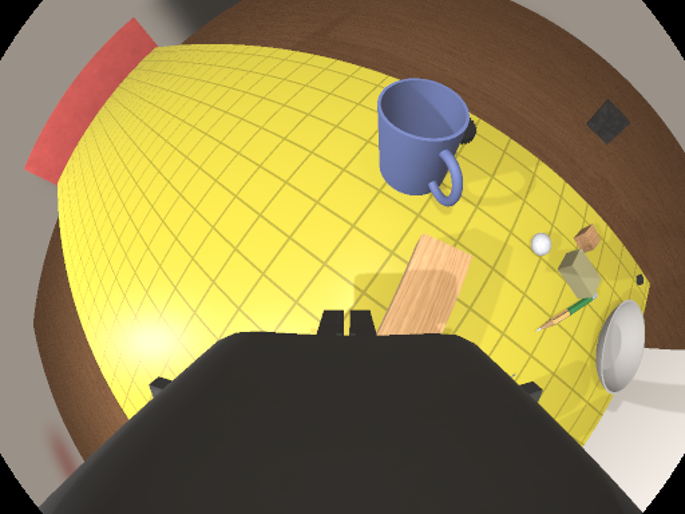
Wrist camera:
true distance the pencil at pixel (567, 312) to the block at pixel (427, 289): 19.7 cm
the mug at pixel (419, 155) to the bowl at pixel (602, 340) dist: 31.1 cm
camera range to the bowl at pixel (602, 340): 16.2 cm
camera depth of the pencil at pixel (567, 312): 19.8 cm
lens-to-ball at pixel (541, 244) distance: 20.8 cm
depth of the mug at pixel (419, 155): 18.8 cm
